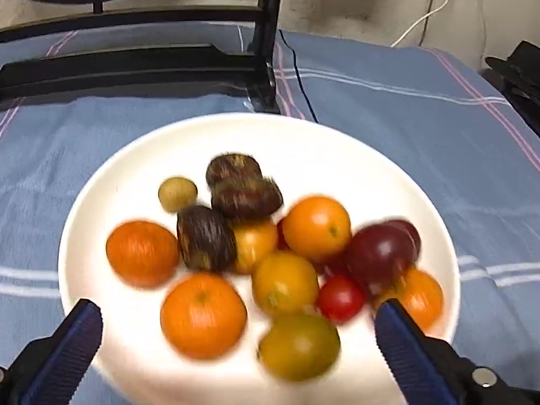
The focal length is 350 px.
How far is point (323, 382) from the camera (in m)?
0.174
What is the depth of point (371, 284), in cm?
17.6
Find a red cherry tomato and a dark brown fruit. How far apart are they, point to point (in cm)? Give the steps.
Red cherry tomato: pixel (340, 300), depth ≈ 18.6 cm
Dark brown fruit: pixel (206, 235), depth ≈ 18.2 cm
Gap in the image plane ≈ 8.2 cm
Depth gap = 18.6 - 18.2 = 0.4 cm
Straight-line distance = √(gap in the image plane² + depth gap²) = √(8.2² + 0.4²) = 8.2 cm
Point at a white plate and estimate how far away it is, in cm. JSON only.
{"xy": [228, 401], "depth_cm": 16.3}
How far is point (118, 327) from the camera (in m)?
0.185
